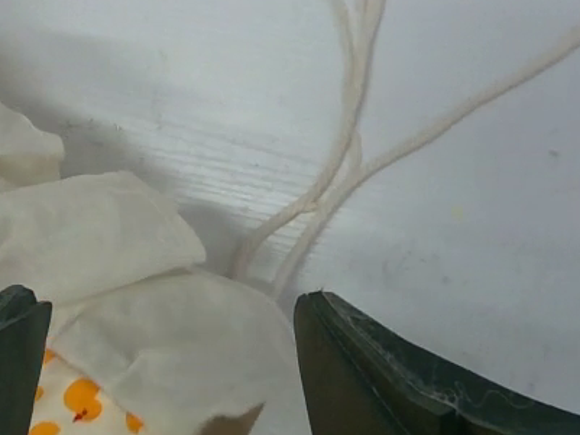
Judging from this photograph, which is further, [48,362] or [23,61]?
[23,61]

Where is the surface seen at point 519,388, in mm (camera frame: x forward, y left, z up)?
(329, -110, -84)

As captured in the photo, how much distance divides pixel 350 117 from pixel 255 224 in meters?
0.075

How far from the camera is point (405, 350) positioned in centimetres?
10.5

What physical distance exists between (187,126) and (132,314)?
5.99 inches

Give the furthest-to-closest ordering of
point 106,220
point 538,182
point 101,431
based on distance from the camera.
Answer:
point 538,182 → point 106,220 → point 101,431

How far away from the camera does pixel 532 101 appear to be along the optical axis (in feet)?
1.100

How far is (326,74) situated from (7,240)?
196 mm

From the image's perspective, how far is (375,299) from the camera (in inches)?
13.24

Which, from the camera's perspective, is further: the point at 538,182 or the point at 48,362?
the point at 538,182

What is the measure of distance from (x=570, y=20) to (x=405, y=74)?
0.081m

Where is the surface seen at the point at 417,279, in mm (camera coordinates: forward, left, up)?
(335, -63, -32)

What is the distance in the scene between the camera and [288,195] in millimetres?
342

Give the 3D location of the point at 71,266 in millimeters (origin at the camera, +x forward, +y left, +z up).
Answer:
(218, 79, -18)

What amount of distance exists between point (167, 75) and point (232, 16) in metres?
0.048

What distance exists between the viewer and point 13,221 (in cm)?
21.4

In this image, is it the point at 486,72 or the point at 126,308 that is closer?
the point at 126,308

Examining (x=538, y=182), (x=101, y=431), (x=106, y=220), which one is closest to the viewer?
(x=101, y=431)

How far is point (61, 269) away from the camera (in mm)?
217

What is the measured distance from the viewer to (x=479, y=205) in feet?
1.099

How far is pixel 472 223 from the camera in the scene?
1.098 feet

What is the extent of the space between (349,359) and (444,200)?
0.242 metres

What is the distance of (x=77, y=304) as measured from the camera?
217 mm
